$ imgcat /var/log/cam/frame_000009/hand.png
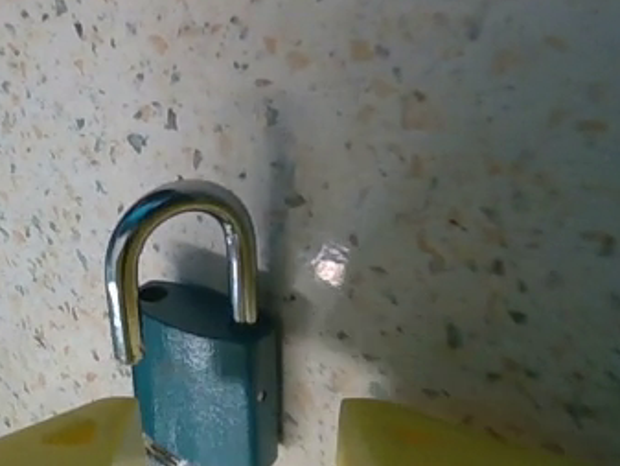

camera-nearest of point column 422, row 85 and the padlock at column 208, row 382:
point column 422, row 85
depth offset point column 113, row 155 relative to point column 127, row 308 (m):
0.023
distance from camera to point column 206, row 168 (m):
0.105
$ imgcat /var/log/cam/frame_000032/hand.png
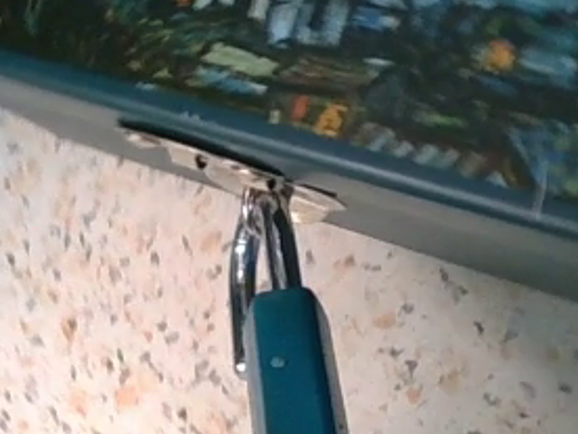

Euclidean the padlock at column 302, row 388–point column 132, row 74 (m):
0.039
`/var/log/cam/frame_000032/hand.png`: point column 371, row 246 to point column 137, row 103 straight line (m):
0.075
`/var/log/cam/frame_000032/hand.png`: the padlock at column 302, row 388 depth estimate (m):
0.089
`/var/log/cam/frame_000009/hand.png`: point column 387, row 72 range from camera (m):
0.082
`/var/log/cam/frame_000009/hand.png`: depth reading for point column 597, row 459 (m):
0.084
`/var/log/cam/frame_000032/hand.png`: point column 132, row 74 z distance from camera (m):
0.092
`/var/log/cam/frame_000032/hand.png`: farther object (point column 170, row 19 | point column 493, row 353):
point column 493, row 353
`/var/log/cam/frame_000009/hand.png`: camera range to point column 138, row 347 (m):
0.100
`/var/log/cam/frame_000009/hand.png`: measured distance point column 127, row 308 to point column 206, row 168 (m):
0.024
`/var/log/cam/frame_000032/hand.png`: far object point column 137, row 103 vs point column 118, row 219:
point column 118, row 219
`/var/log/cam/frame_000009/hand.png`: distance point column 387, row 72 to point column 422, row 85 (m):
0.004
